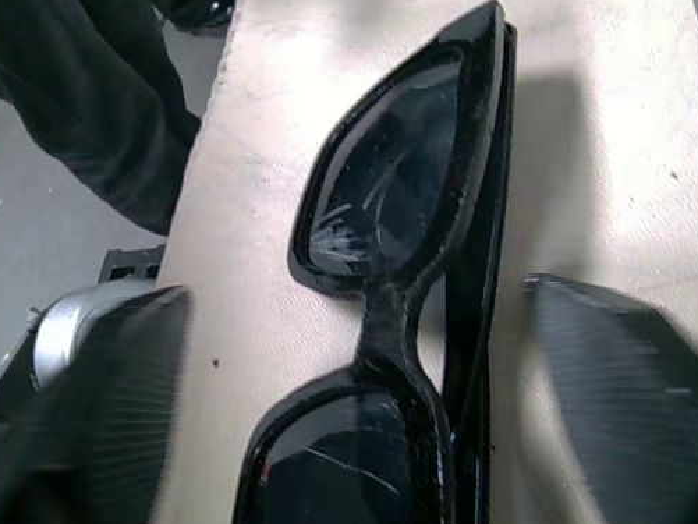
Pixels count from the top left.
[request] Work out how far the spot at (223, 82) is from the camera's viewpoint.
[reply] 7.5 inches
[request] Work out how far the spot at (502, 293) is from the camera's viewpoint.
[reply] 4.6 inches
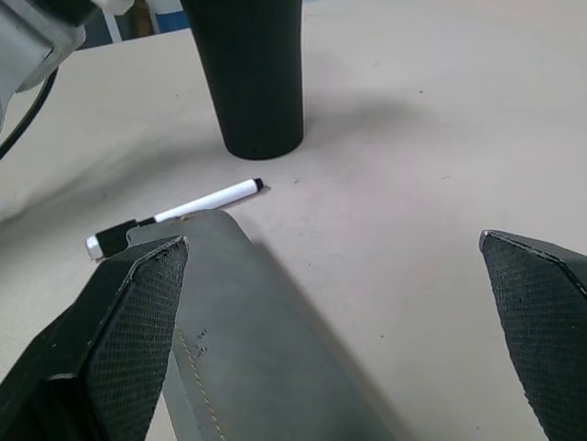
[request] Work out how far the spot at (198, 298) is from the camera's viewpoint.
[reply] 7.1 inches
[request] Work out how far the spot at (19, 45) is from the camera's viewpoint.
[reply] 9.7 inches
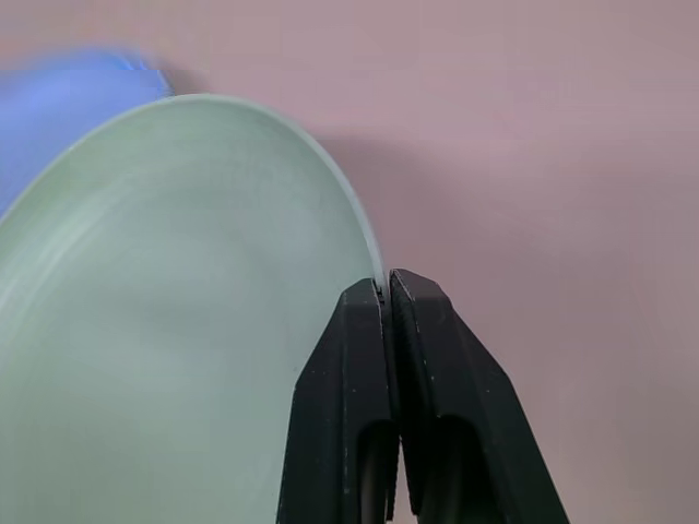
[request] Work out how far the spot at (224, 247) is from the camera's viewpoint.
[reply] 5.9 inches
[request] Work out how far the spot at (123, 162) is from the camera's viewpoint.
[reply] 7.0 inches
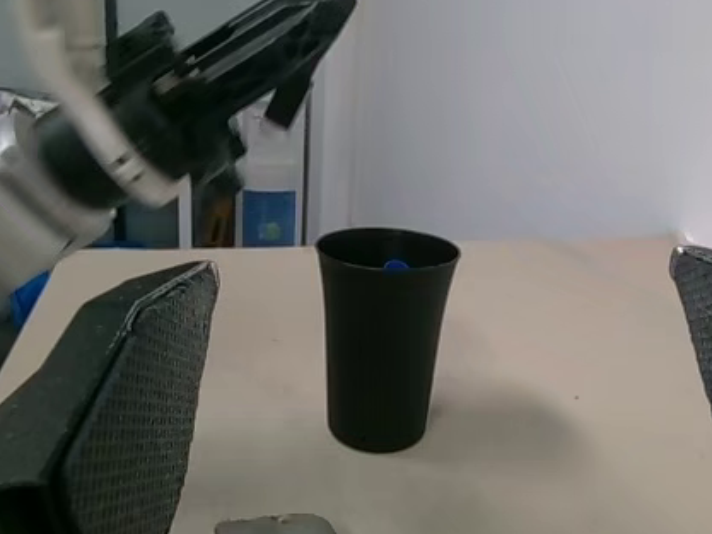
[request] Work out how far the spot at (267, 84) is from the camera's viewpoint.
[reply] 10.0 inches
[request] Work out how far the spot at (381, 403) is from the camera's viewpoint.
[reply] 15.5 inches
